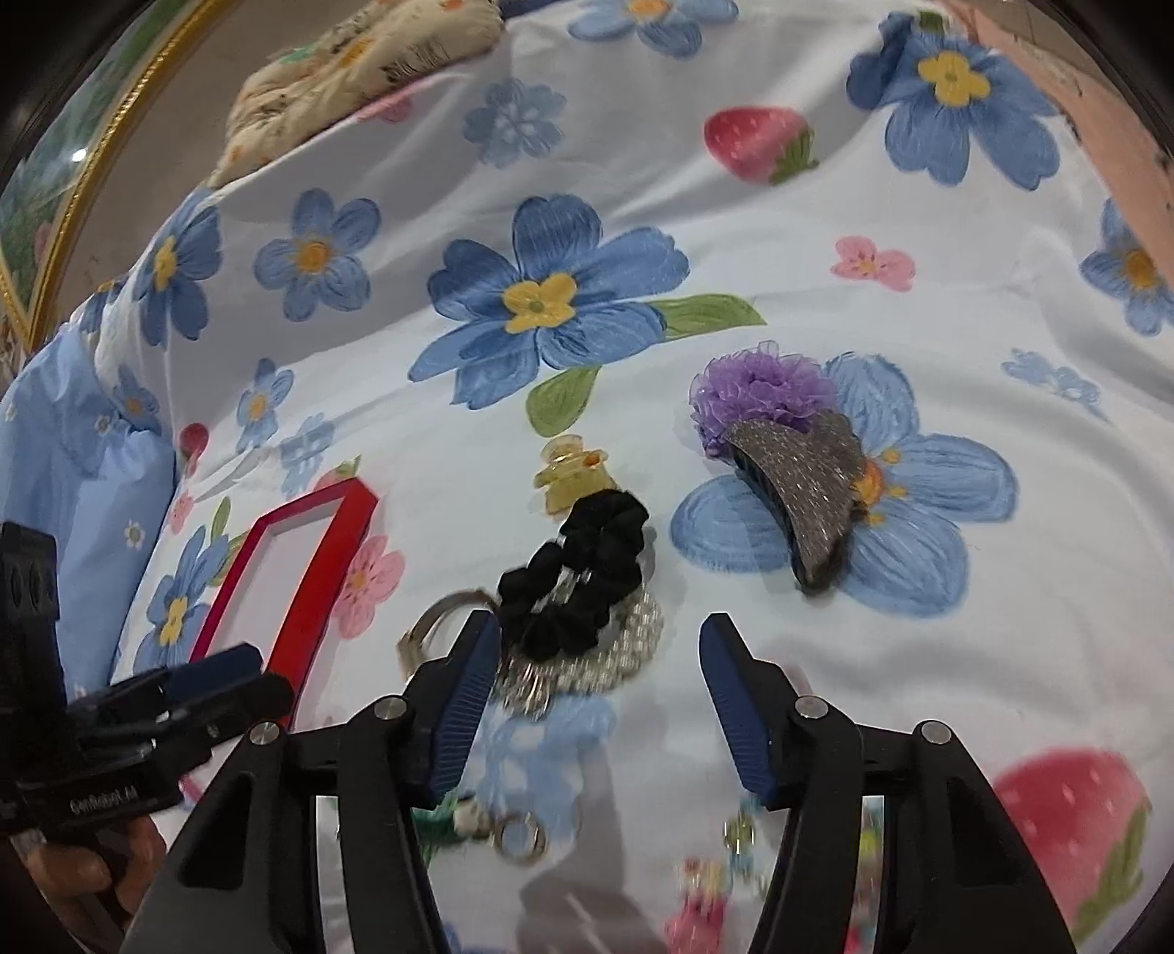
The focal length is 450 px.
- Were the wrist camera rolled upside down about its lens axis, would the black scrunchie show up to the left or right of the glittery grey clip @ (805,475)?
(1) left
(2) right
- (2)
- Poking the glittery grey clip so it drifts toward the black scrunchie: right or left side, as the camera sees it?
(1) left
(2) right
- (2)
